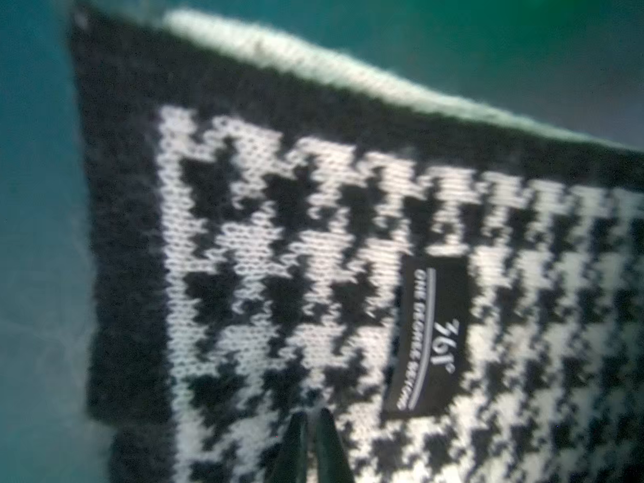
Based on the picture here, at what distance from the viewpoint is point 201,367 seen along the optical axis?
0.082m

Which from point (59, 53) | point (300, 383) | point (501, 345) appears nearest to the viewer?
point (59, 53)

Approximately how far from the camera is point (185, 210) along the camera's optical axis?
0.254ft

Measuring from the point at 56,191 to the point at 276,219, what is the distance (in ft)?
0.188

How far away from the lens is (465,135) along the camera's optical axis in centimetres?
9.8

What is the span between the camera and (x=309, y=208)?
0.088m

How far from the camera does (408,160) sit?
3.71 inches

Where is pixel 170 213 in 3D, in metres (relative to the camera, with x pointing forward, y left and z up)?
(0.076, 0.043, 0.007)

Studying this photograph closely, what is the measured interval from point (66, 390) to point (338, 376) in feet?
0.272

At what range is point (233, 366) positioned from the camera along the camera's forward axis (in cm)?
8.5

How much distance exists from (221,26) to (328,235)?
6.2 cm

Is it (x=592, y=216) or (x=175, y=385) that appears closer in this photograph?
(x=175, y=385)

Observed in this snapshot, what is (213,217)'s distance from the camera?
0.263 feet

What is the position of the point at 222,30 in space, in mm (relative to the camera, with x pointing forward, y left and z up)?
(74, 27, 53)

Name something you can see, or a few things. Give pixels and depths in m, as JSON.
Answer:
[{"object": "sewn label", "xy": [425, 338], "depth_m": 0.102}]

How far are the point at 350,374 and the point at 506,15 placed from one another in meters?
0.128

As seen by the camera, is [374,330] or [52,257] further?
[374,330]

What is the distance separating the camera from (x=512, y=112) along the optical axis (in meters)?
0.102
